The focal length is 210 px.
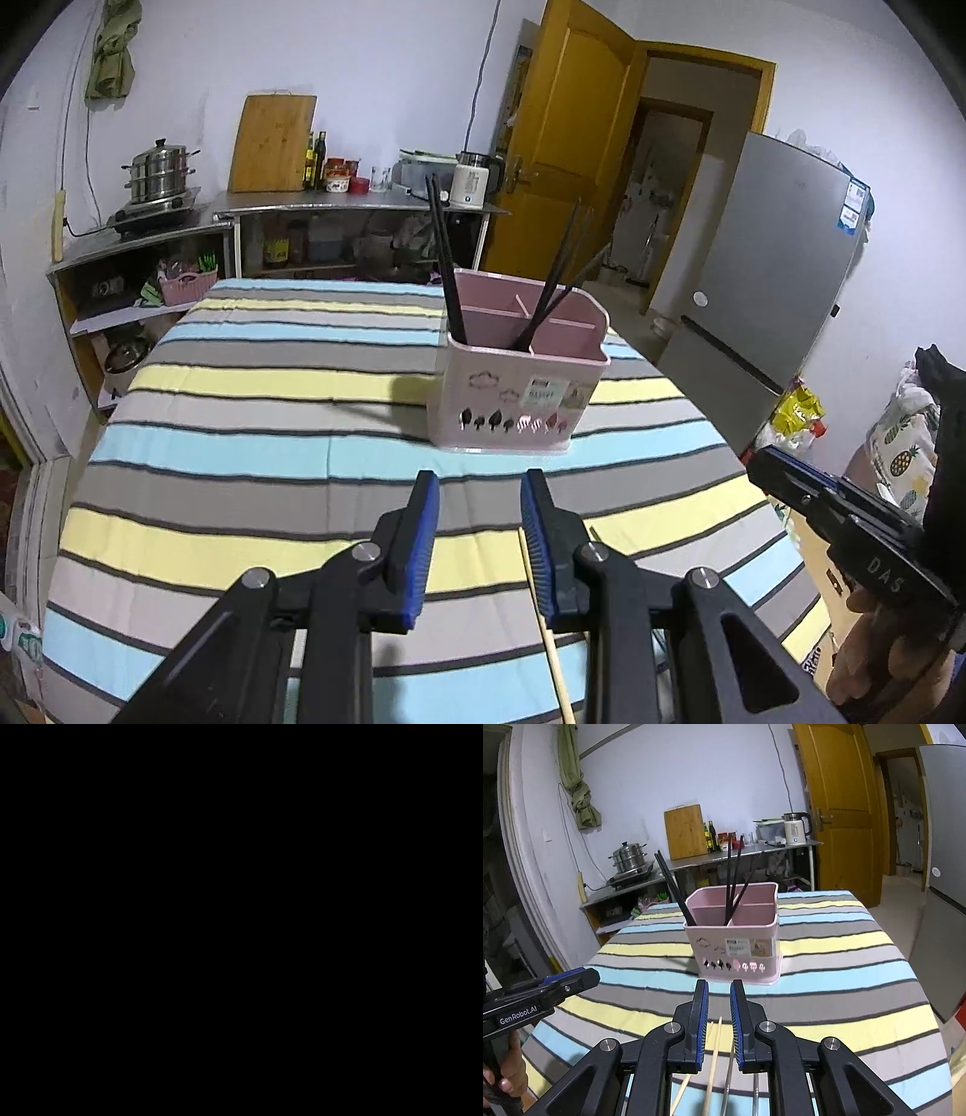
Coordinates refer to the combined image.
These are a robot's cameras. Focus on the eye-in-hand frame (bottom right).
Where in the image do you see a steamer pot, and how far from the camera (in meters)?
(628, 856), 1.371 meters

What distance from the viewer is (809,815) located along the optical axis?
1279 millimetres

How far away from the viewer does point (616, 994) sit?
1.183 feet

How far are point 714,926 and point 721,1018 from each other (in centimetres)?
13.5

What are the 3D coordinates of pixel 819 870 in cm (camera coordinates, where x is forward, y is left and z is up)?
(155.9, -77.4, 40.6)

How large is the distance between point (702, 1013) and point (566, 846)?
172.0 centimetres

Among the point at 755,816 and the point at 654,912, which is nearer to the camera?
the point at 654,912

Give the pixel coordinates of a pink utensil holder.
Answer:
[736,940]

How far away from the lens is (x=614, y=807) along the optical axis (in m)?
1.457

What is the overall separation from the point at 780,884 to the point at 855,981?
55.92 inches

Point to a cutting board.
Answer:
(685, 833)

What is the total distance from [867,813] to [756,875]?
1.224 metres

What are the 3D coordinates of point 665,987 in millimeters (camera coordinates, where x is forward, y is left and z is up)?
(361, 109, -124)

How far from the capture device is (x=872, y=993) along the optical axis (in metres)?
0.244

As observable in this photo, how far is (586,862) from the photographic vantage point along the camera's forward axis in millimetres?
1458

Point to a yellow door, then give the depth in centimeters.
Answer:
(838,790), 128.2 centimeters

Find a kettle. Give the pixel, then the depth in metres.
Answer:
(796, 827), 1.303 metres

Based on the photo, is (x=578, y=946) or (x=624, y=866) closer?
(x=578, y=946)

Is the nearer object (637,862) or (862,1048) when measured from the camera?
(862,1048)

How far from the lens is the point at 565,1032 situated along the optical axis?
0.905 ft

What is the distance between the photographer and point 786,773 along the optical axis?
1.502 m

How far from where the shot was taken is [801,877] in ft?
5.453
